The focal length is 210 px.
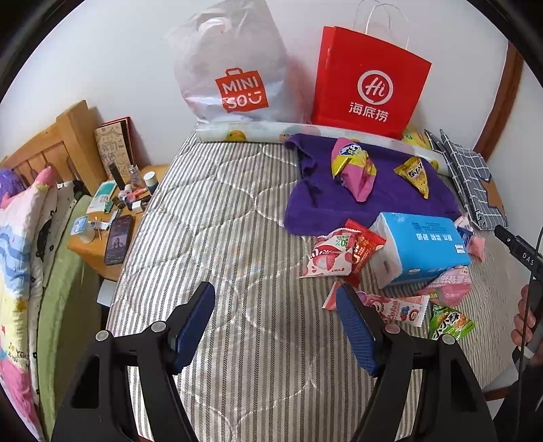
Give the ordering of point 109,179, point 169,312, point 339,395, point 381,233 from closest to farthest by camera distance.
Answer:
point 339,395 → point 169,312 → point 381,233 → point 109,179

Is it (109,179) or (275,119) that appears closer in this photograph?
(275,119)

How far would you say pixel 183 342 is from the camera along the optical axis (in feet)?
0.220

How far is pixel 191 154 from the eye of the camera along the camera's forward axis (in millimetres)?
380

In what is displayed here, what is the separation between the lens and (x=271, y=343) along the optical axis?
0.197m

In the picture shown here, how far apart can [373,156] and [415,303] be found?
327mm

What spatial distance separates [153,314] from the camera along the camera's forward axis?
0.199 metres

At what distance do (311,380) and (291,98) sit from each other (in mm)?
466

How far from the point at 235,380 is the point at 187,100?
0.492 metres

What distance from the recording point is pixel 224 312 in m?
0.213

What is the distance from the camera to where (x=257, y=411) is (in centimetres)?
15.0

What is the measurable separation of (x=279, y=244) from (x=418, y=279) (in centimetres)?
19.7

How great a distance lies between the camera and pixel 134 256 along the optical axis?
9.47 inches

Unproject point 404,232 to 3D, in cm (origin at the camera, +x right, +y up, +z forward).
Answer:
(15.7, -0.2, 22.2)

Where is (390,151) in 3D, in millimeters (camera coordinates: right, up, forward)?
(257, 178, 394)

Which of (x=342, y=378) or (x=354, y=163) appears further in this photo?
(x=354, y=163)

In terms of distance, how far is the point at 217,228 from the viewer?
0.921ft

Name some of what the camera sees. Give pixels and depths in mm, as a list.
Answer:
- yellow packet [414, 173]: 348 mm
- pink-yellow packet [353, 167]: 299 mm
- striped mattress [217, 238]: 271 mm
- blue tissue pack [424, 245]: 212 mm
- white plastic bag [231, 68]: 291 mm
- strawberry packet [329, 258]: 223 mm
